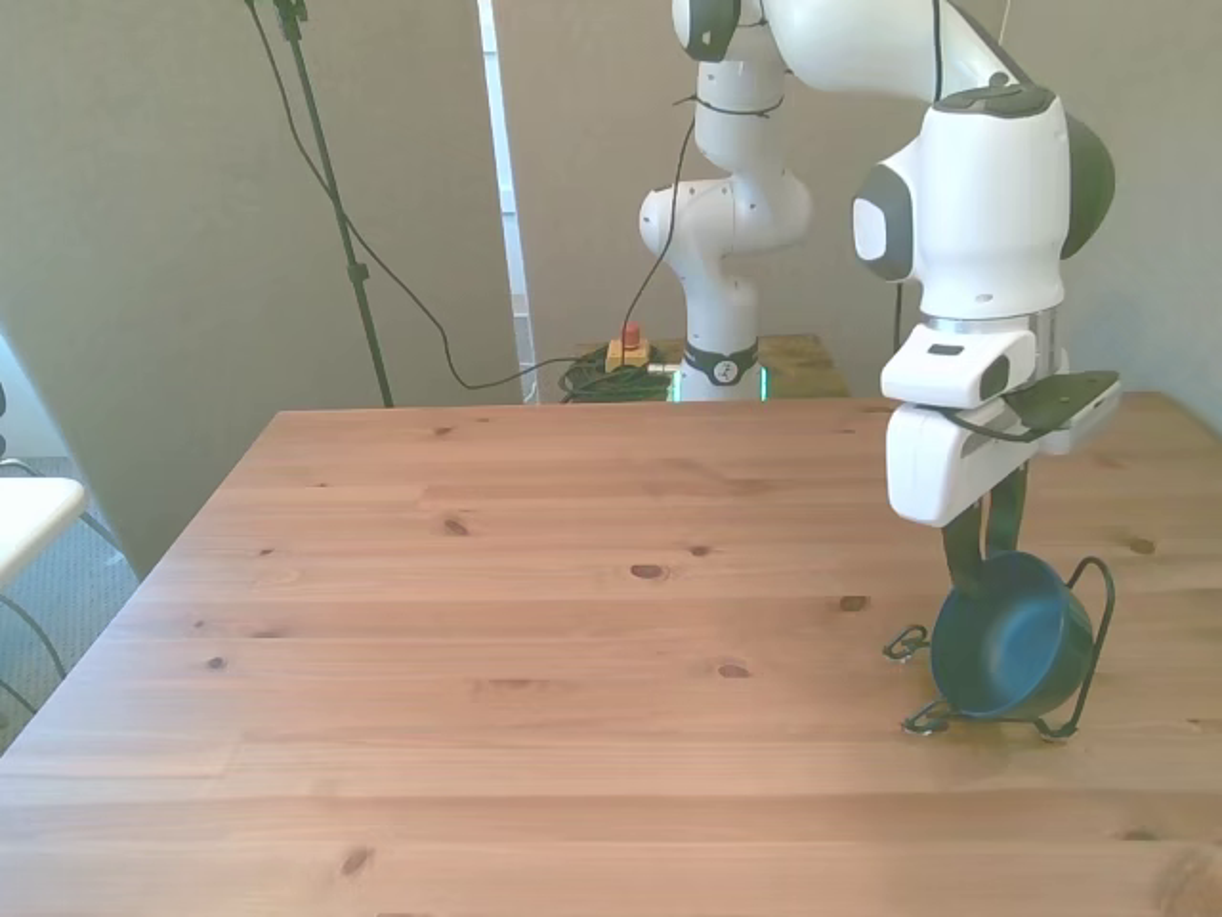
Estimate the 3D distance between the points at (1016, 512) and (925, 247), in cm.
22.3
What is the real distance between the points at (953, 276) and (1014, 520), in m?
0.210
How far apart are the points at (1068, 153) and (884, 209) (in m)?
0.109
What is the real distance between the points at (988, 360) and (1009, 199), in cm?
9.3
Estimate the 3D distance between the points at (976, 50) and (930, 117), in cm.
18.9
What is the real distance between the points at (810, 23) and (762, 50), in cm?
18.5
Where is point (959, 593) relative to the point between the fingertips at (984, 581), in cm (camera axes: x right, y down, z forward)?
-2.8, 0.6, -1.8
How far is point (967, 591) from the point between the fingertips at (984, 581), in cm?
3.5
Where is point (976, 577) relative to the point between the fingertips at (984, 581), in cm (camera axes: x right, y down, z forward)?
-2.3, -0.9, -3.6
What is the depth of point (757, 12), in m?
0.744
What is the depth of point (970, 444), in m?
0.494
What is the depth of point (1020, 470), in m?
0.562
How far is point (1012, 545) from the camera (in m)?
0.582
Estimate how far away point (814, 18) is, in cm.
62.5
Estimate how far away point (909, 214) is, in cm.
50.4
